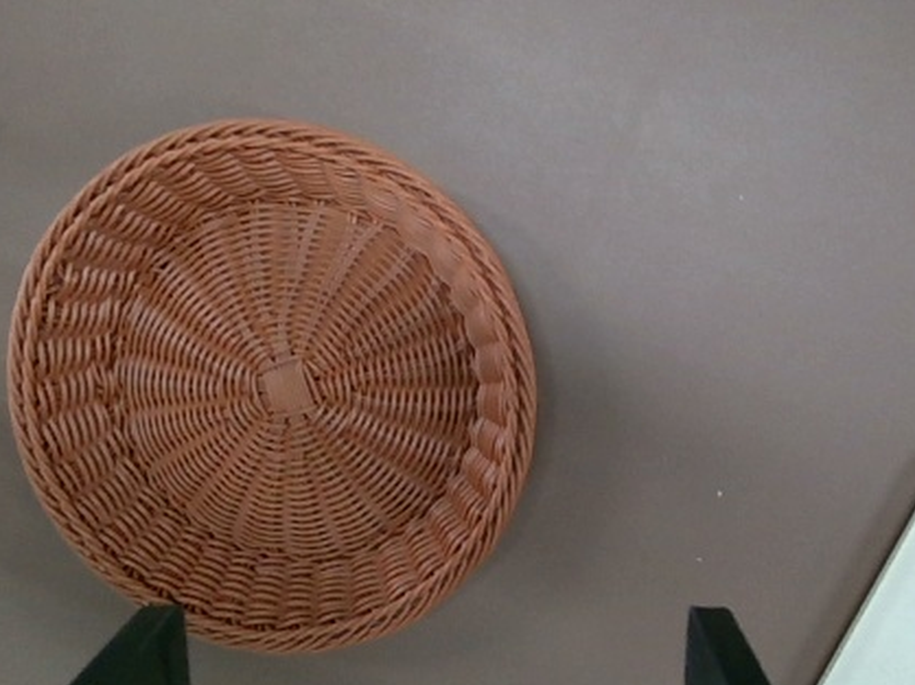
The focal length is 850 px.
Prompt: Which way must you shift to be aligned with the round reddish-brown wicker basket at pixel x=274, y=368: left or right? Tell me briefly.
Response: The round reddish-brown wicker basket at pixel x=274, y=368? left.

